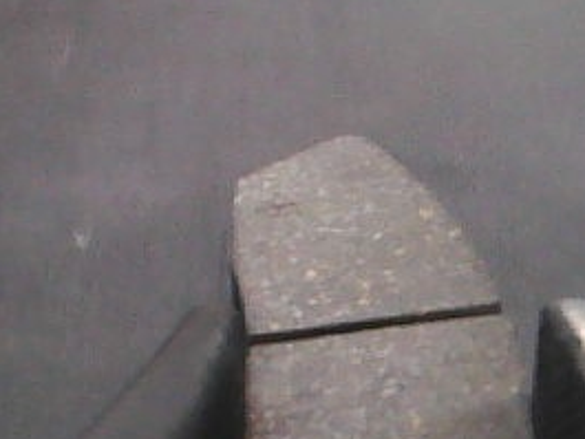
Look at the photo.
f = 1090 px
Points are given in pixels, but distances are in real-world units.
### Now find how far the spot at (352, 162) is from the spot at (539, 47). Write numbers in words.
Twenty-two inches

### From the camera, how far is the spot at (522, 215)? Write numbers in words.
Twenty-one inches

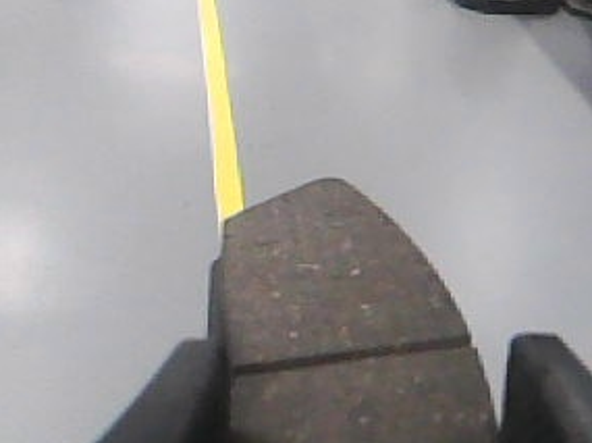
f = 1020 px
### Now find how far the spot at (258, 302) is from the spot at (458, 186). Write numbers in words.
Eighty-seven inches

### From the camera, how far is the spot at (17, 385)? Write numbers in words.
Sixty-five inches

